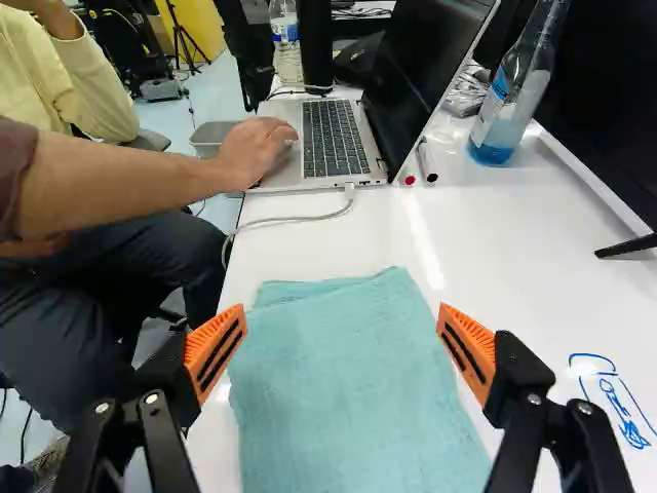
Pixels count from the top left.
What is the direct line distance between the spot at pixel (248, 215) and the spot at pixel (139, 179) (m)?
0.124

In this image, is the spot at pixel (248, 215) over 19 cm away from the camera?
yes

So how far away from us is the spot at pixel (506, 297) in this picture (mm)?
261

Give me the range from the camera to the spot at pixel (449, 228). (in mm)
322

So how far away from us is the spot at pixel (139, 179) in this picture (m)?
0.274

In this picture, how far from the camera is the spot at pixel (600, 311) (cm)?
24.9

